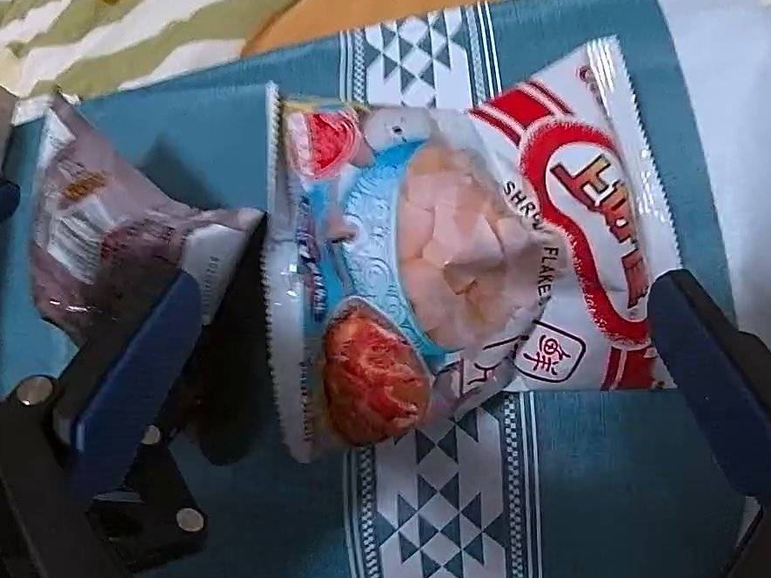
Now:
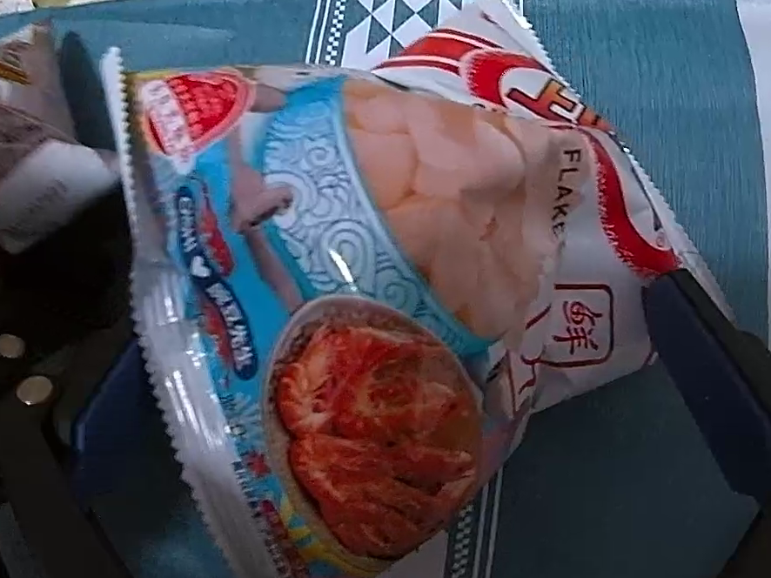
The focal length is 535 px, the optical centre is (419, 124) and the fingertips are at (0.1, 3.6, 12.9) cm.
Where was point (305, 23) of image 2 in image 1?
[336, 68]
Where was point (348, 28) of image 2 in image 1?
[367, 66]
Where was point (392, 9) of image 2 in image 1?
[397, 46]
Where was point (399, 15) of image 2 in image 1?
[403, 49]
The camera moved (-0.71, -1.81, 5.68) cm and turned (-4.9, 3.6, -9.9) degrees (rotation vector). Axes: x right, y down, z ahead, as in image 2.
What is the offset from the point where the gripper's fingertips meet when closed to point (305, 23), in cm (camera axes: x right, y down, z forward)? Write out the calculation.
In image 1: (336, 68)
Lens distortion: too large to triangulate
Depth ≈ 17.0 cm
Right of the camera = (x − centre x) × depth ÷ focal length = (305 − 419) × 17.0 ÷ 535 = -3.6 cm
Down from the camera = (y − centre y) × depth ÷ focal length = (23 − 124) × 17.0 ÷ 535 = -3.2 cm
Offset = (right, down, depth) − fingertips = (-3.6, -3.2, 17.0) − (0.1, 3.6, 12.9) = (-3.7, -6.8, 4.1) cm
Is that point where the fingertips would close? no
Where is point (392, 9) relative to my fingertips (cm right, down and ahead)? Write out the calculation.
In image 1: (397, 46)
Lens distortion: too large to triangulate
Depth ≈ 16.7 cm
Right of the camera = (x − centre x) × depth ÷ focal length = (392 − 419) × 16.7 ÷ 535 = -0.8 cm
Down from the camera = (y − centre y) × depth ÷ focal length = (9 − 124) × 16.7 ÷ 535 = -3.6 cm
Offset = (right, down, depth) − fingertips = (-0.8, -3.6, 16.7) − (0.1, 3.6, 12.9) = (-0.9, -7.2, 3.8) cm
Is that point where the fingertips would close? no
